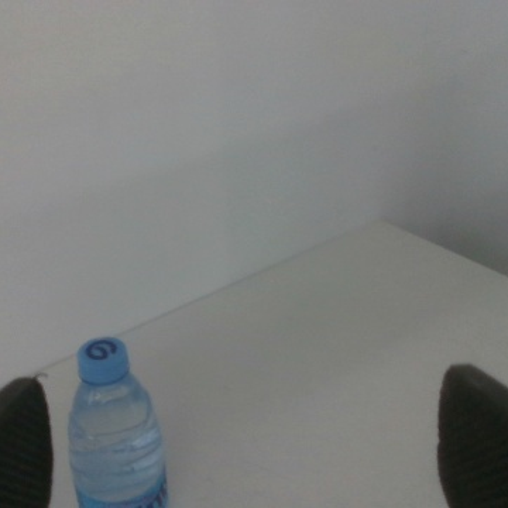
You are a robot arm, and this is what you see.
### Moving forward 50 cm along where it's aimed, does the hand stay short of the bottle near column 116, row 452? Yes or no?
No.

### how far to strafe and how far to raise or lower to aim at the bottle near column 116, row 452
7 cm left, 19 cm down.

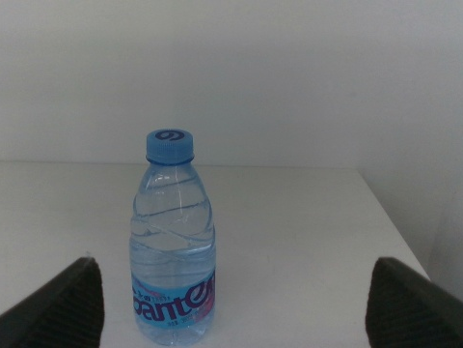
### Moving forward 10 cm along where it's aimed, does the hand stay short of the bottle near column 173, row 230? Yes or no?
Yes.

